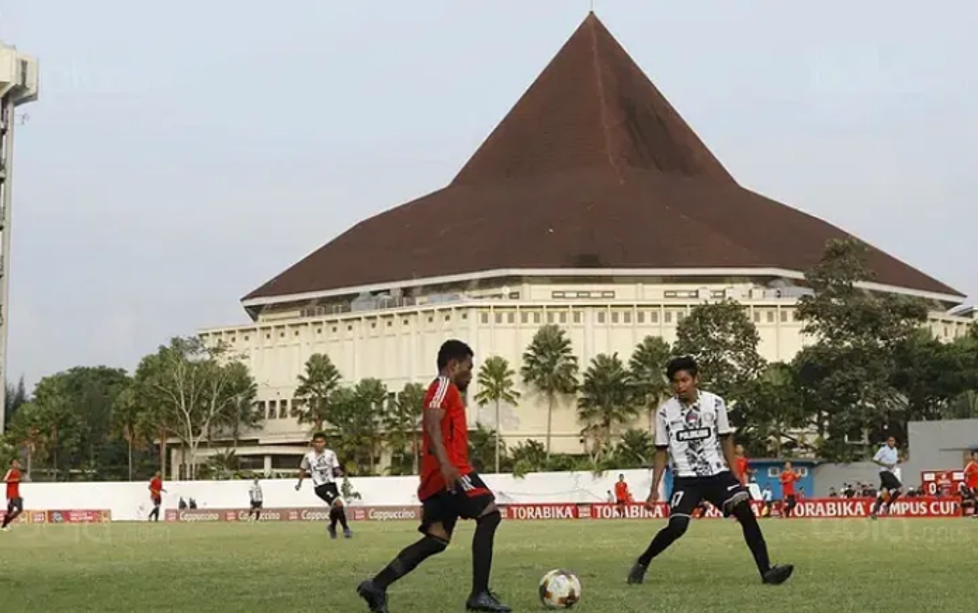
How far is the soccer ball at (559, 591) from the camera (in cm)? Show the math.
Edge pixels: (538, 589), (581, 589)
True size ≈ 28.2 cm
Size in the image = 581 - 538 = 43 px
Focal length ≈ 1660 px
Distance = focal length * true size / size in the image = 1660 * 28.2 / 43 = 1088.7 cm
